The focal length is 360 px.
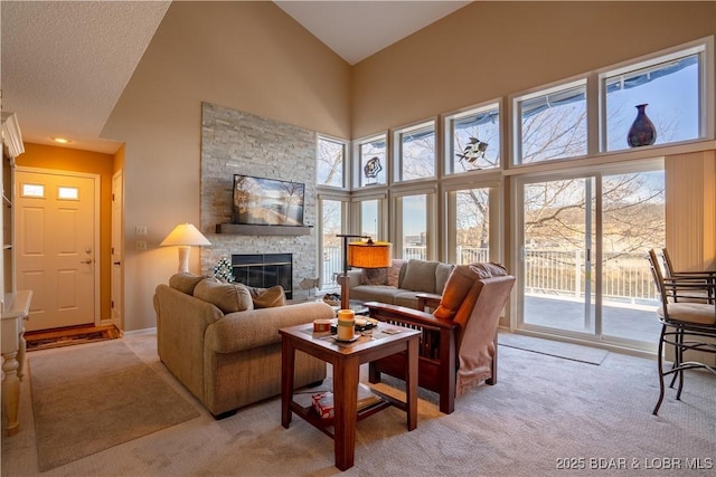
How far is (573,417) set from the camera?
7.86 ft

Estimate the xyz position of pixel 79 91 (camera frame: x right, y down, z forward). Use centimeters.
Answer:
(-218, -116, 279)

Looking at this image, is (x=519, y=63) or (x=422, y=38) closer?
(x=519, y=63)

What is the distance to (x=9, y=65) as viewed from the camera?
2256 millimetres

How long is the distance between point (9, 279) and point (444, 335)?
343 centimetres

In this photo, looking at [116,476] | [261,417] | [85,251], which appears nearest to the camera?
[116,476]

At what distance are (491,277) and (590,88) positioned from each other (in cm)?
300

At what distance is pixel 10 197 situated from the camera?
285 cm

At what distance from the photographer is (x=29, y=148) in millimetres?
4371

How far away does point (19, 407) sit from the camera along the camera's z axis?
2.43 meters

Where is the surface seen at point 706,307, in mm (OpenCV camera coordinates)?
(2352, 468, 2402)

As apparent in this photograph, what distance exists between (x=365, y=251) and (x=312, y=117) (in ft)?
15.2

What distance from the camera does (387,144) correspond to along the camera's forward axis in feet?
20.7

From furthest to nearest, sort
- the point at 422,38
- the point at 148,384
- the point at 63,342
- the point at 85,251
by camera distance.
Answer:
1. the point at 422,38
2. the point at 85,251
3. the point at 63,342
4. the point at 148,384

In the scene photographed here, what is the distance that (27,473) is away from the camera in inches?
71.5

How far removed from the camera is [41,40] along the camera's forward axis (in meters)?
2.04

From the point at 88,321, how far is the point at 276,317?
3.93 m

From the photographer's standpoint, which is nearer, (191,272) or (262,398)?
(262,398)

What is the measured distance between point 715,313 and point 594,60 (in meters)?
3.05

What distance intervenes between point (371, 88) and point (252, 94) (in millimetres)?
2252

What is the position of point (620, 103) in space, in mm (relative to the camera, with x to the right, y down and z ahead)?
(2905, -1499, 3941)

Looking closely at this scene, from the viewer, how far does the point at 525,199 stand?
183 inches
